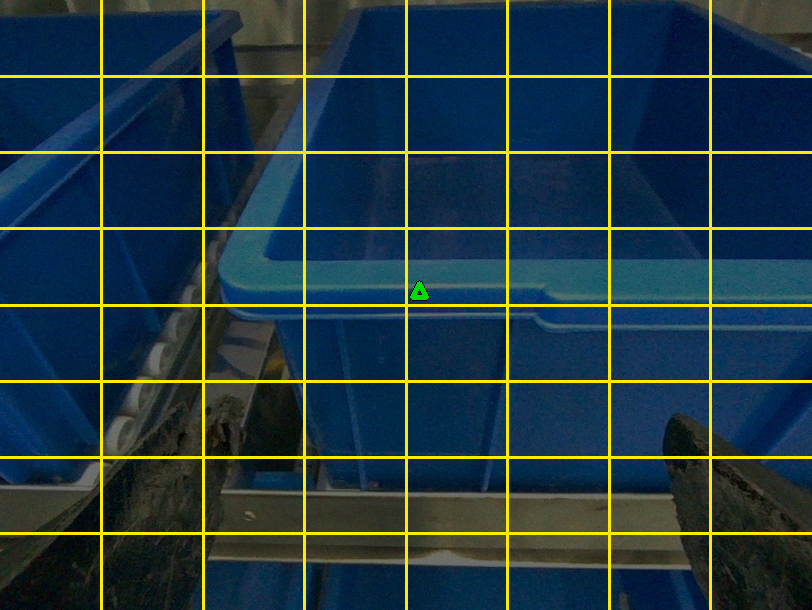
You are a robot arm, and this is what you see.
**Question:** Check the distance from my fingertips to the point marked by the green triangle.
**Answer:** ~7.6 centimetres

